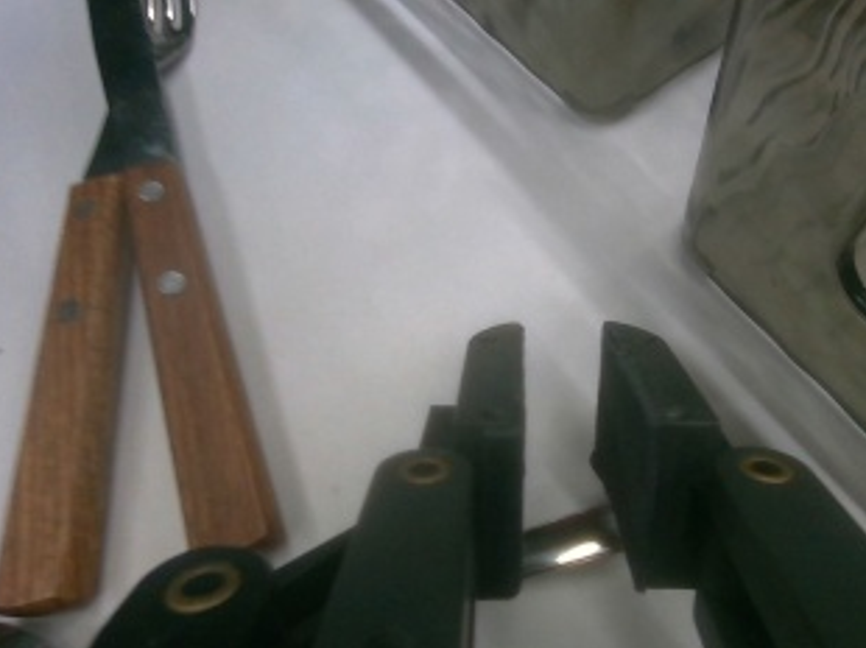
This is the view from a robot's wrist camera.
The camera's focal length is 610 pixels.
| the wooden handle located at <48, 560> measured length | 93 millimeters |
